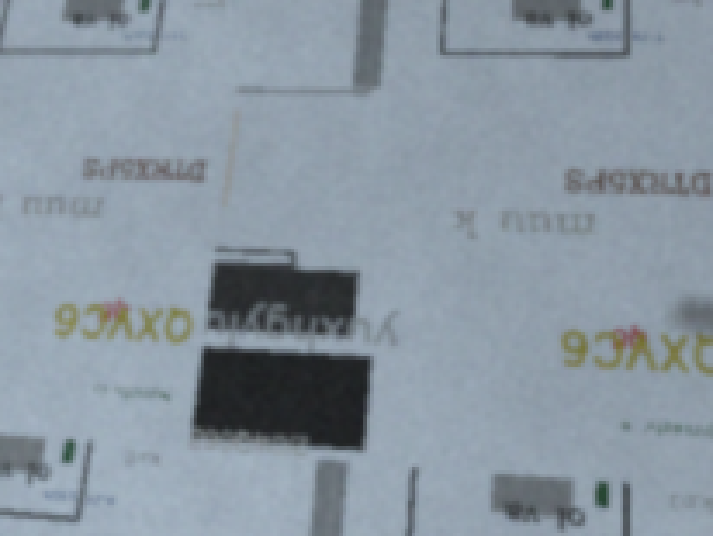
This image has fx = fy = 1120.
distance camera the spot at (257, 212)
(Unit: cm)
29.9 cm

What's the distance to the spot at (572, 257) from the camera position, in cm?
28.4 cm

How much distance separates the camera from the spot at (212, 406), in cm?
28.3 cm

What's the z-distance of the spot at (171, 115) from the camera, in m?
0.311 m

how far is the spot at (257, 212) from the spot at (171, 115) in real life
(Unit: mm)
40 mm

